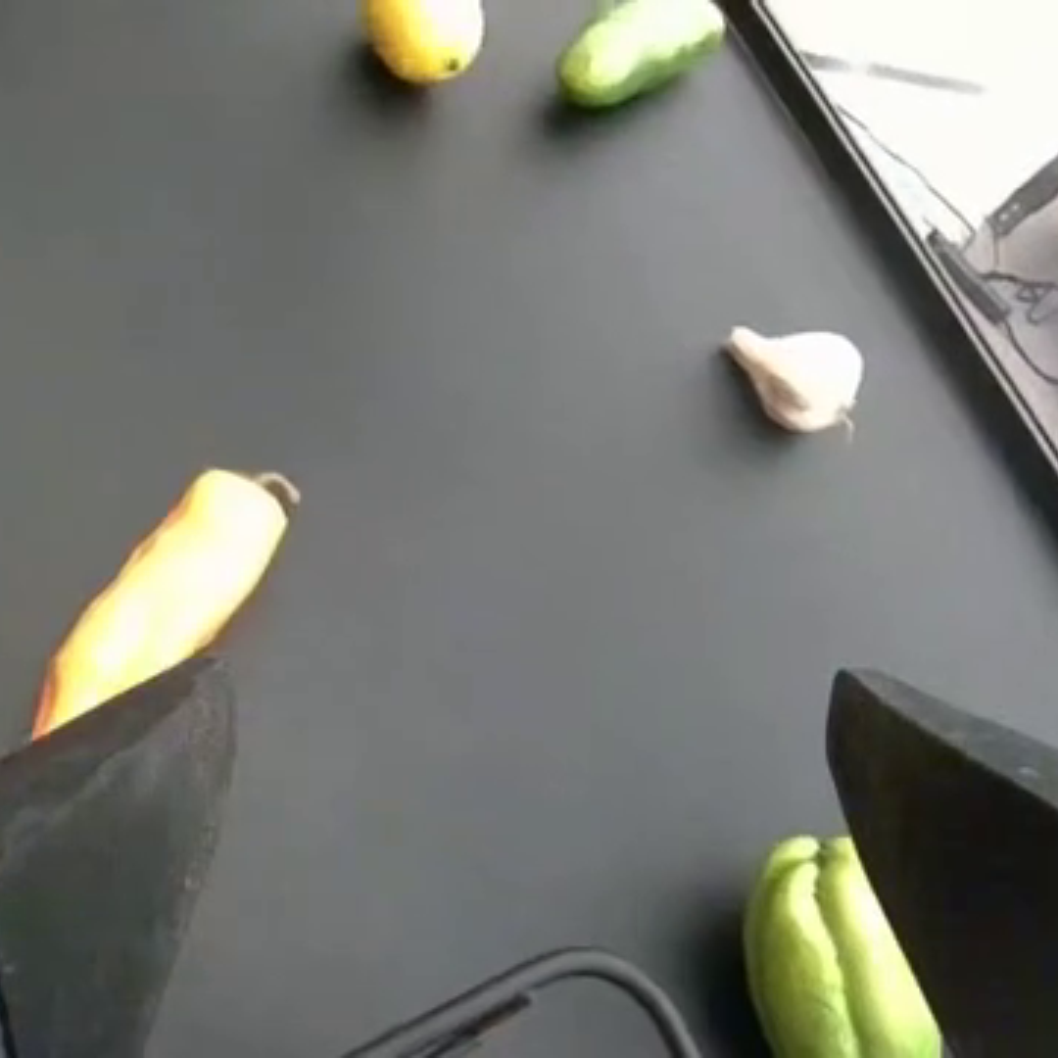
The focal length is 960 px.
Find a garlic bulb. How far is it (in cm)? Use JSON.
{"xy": [797, 365], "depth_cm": 44.7}
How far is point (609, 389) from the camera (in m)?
0.435
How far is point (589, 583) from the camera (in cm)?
37.7
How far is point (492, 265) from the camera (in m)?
0.440
